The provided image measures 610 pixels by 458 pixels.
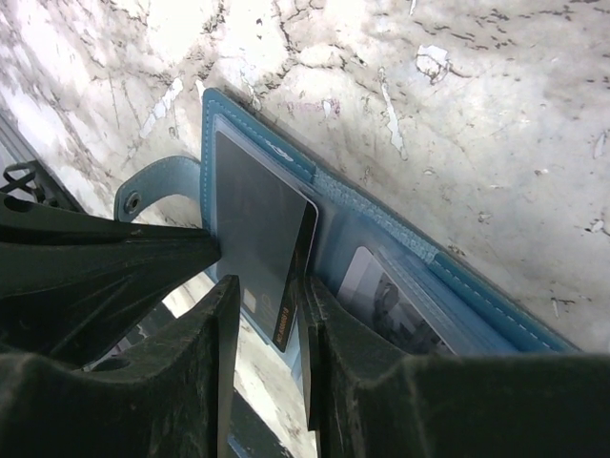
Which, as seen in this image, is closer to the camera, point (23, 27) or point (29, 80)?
point (23, 27)

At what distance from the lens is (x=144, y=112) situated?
209mm

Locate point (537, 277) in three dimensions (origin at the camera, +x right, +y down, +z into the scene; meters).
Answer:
(0.053, 0.011, 0.095)

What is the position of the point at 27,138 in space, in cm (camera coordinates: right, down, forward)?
(-30.7, -10.0, 44.2)

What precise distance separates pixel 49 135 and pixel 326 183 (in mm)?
346

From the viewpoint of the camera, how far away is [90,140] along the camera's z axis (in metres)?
0.289

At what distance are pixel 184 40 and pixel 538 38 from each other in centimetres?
12.9

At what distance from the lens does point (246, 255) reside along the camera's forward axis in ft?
0.574

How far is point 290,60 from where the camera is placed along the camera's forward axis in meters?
0.126

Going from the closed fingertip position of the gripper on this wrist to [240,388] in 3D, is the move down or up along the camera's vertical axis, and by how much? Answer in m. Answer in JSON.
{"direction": "down", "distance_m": 0.078}

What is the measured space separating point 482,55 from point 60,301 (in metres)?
0.162

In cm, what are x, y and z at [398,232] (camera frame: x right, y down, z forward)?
(2.6, 0.1, 11.5)

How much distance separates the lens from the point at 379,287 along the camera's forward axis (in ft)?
0.400

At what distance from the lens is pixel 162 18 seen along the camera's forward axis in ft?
0.547

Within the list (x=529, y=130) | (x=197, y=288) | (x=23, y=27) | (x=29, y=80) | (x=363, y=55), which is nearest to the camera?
(x=529, y=130)

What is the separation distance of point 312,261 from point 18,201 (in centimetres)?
11.0

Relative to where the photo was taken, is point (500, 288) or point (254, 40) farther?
point (254, 40)

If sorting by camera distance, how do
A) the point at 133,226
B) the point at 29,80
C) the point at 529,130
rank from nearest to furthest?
the point at 529,130, the point at 133,226, the point at 29,80

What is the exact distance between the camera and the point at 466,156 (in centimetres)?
9.7

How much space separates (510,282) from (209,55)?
127mm

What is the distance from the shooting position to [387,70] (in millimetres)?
104

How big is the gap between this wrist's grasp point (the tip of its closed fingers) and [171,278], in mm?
58

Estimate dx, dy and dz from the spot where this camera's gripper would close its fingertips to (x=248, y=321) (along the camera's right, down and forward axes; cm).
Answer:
(-1.5, 2.5, 4.8)

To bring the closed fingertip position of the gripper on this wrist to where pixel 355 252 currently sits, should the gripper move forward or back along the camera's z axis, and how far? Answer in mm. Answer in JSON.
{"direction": "back", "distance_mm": 22}

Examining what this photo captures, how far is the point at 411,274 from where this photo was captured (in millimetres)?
113

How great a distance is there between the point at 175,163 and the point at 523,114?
144mm

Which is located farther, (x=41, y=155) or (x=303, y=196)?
(x=41, y=155)
